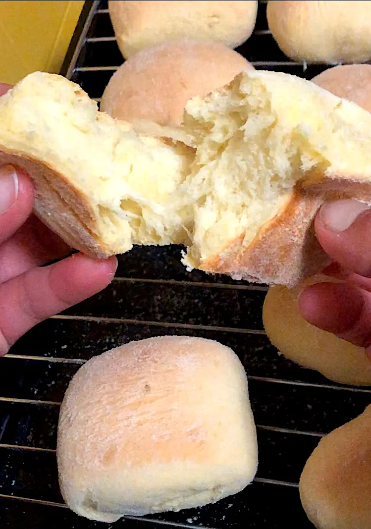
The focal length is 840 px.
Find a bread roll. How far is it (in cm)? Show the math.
Position in the image: (155, 428)
Opposite edges: (60, 473), (247, 387)
Apparent size = sqrt((247 - 60)^2 + (473 - 387)^2) = 206 px
Real size: about 7.3 cm
Depth = focal length * real size / apparent size = 840 * 7.3 / 206 = 29.8 cm
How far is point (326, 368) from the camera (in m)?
0.329
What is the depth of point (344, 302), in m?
0.305
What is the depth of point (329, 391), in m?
0.336
